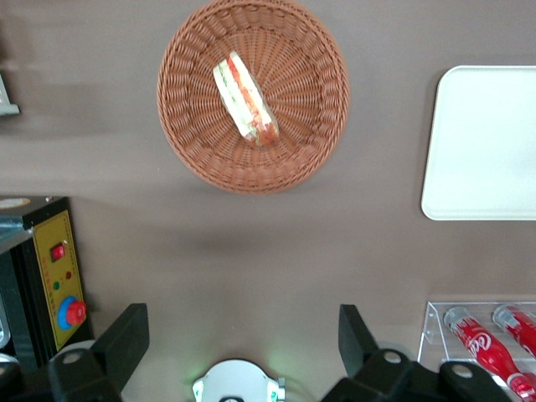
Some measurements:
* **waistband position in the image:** not found
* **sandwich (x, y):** 244,99
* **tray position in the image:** 486,141
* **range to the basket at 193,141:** 54.5 centimeters
